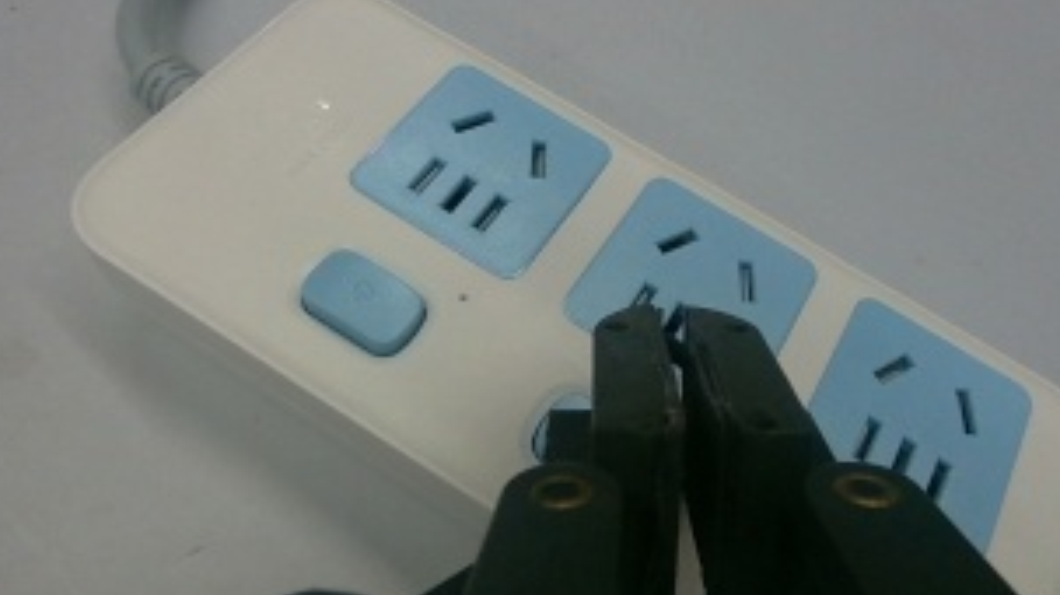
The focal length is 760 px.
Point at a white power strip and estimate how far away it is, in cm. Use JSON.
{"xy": [299, 173], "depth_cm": 12.5}
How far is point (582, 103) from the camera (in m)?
0.179
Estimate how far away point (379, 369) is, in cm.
11.3
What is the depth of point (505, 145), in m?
0.134
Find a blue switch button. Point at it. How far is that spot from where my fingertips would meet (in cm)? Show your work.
Where the fingertips would meet: at (664, 372), depth ≈ 11.2 cm
Blue switch button: at (362, 295), depth ≈ 11.6 cm
Forward = object depth − fingertip depth = 11.6 − 11.2 = 0.4 cm
Right of the fingertips ≈ -4.6 cm
Down from the fingertips ≈ -1.1 cm
Straight-line distance = √(forward² + right² + down²) = √(0.4² + (-4.6)² + (-1.1)²) = 4.7 cm
